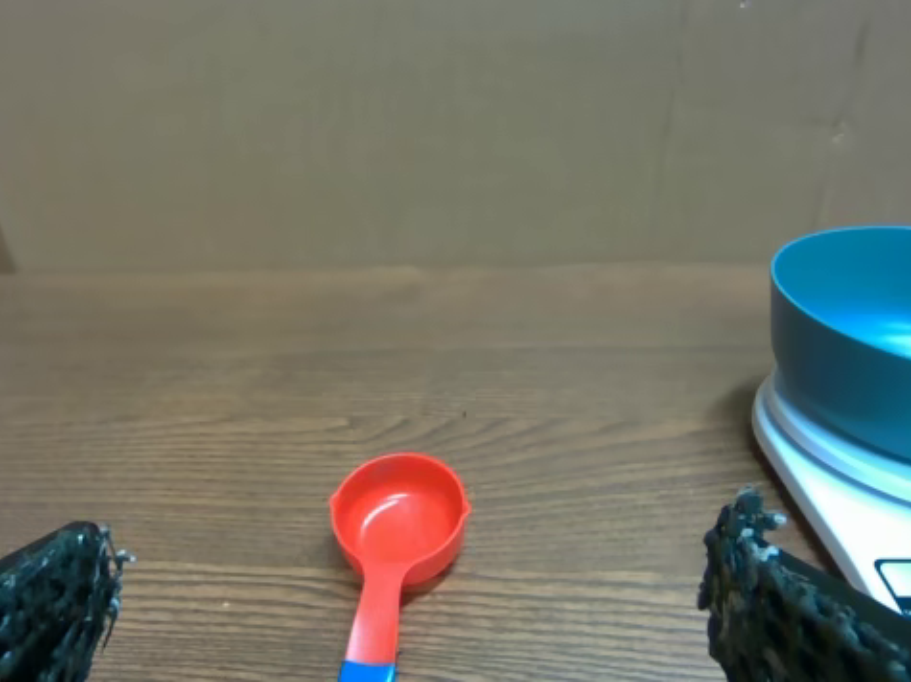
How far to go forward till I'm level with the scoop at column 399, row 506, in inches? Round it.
7

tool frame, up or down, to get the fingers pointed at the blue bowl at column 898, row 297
down

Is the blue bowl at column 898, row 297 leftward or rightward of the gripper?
right

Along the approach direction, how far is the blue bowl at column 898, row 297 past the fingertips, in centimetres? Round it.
27

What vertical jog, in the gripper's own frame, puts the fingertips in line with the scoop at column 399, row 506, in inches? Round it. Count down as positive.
6

